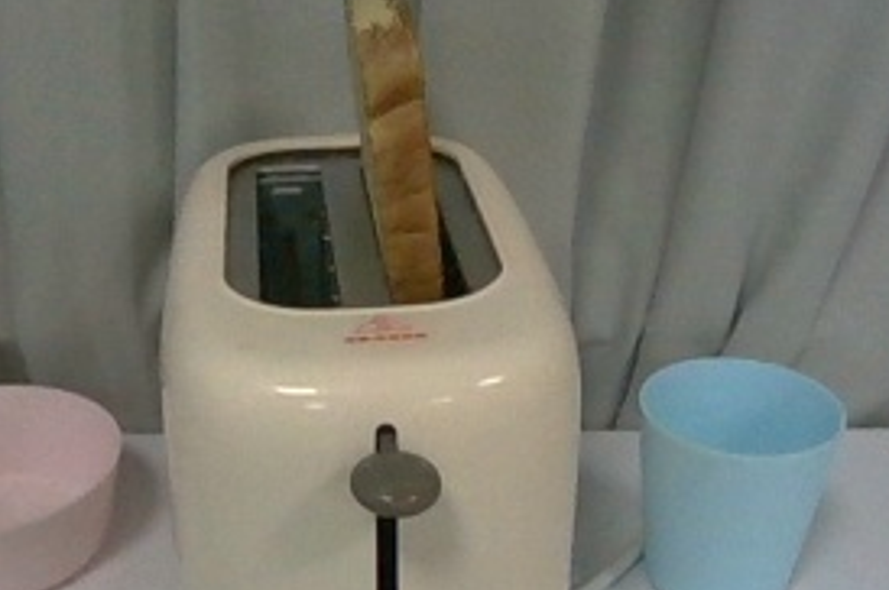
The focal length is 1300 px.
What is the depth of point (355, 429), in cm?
35.7
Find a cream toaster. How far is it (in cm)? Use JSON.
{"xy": [368, 452], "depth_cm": 35.8}
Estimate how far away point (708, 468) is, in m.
0.471
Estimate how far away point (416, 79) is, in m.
0.405
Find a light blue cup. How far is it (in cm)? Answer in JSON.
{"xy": [731, 533], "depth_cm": 48.2}
